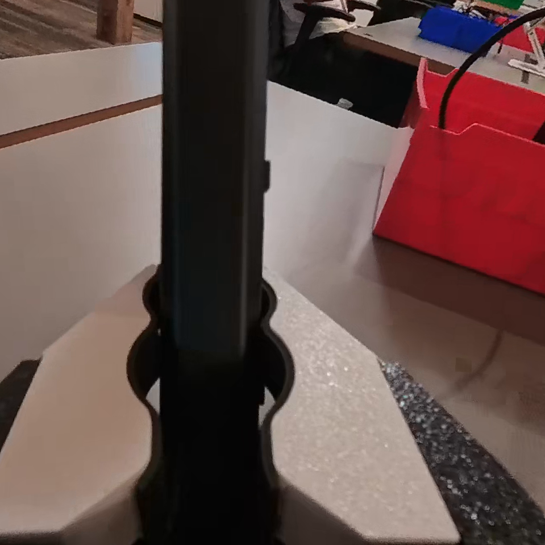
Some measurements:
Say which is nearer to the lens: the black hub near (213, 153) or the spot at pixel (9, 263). The black hub near (213, 153)
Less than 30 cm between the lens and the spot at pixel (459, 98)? Nope
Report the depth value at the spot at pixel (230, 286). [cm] 10.3 cm
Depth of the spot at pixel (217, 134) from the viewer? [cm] 10.1 cm
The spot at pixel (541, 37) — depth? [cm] 271.2 cm
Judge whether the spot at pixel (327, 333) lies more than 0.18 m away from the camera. Nope
